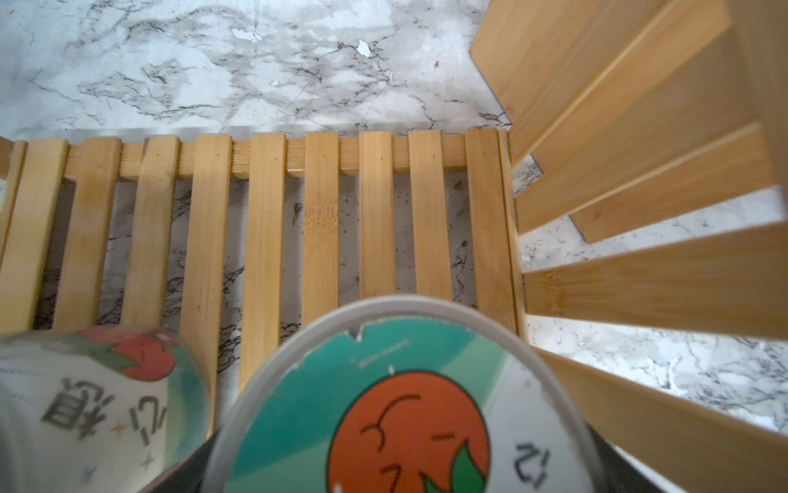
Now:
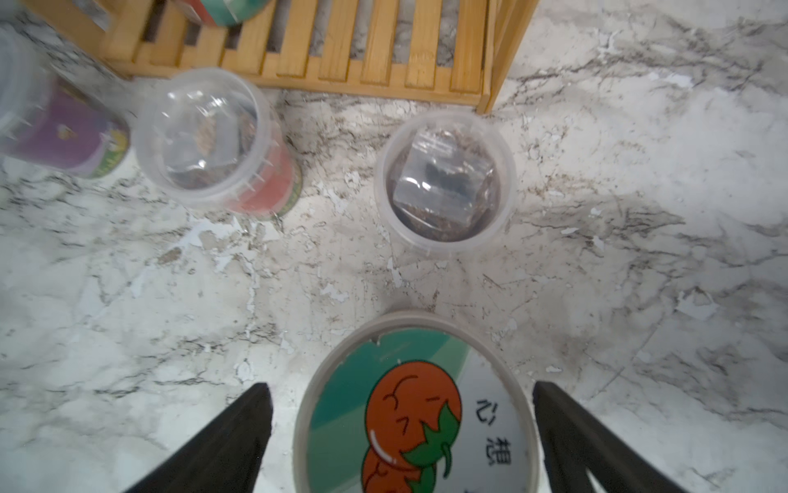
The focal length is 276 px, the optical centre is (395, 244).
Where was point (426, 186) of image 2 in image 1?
out of view
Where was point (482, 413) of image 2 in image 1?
moved
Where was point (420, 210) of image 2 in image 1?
out of view
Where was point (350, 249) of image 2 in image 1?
out of view
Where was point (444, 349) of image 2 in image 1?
moved
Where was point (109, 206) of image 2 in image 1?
out of view
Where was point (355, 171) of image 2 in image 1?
out of view
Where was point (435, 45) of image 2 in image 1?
out of view
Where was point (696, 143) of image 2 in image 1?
out of view
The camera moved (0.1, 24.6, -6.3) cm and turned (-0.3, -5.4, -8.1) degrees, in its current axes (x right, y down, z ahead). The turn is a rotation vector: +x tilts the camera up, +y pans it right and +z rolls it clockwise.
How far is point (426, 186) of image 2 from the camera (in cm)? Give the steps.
In image 1: out of view, so can't triangulate
Estimated depth ~ 13.6 cm
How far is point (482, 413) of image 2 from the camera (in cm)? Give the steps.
In image 1: it moved, so can't triangulate
Estimated depth ~ 9.5 cm
